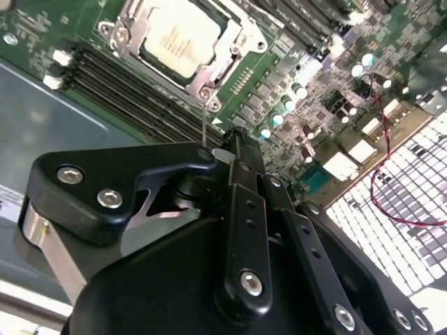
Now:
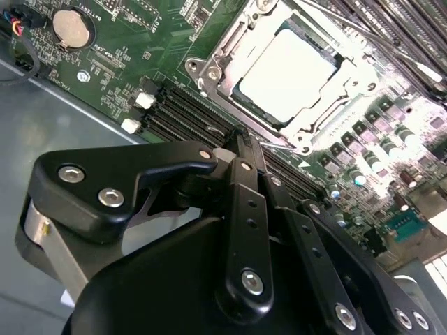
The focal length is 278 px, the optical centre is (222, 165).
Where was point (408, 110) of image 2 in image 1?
[297, 67]
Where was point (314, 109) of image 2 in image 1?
[213, 66]
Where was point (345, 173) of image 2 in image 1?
[254, 129]
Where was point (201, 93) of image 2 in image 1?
[114, 53]
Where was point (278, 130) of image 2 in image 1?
[184, 87]
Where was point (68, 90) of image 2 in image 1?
out of view
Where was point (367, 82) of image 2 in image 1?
[256, 41]
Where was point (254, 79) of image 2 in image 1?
[156, 39]
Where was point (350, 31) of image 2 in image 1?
out of view
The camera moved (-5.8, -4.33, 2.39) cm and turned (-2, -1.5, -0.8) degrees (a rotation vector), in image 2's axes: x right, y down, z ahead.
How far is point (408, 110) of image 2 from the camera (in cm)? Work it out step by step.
In image 1: (297, 67)
Lens distortion: small
Without the rotation = (297, 67) rotated by (2, 1.5, 0.8) degrees = (307, 56)
Parallax in x = 307 - 408 = -101 px
Pixels from centre = 307 - 222 = 85 px
Depth = (focal length · move right - pixels from centre · move ahead) / parallax = (278 · (-5.8) - 85 · 2.39) / (-101) = (-1612.4 - 203.15) / (-101) = -1815.55 / (-101) = 18.0 cm
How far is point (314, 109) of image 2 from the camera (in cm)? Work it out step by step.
In image 1: (213, 66)
Lens distortion: small
Without the rotation = (213, 66) rotated by (2, 1.5, 0.8) degrees = (222, 55)
Parallax in x = 222 - 314 = -92 px
Pixels from centre = 222 - 222 = 0 px
Depth = (focal length · move right - pixels from centre · move ahead) / parallax = (278 · (-5.8) - 0 · 2.39) / (-92) = (-1612.4 - 0) / (-92) = -1612.4 / (-92) = 17.5 cm
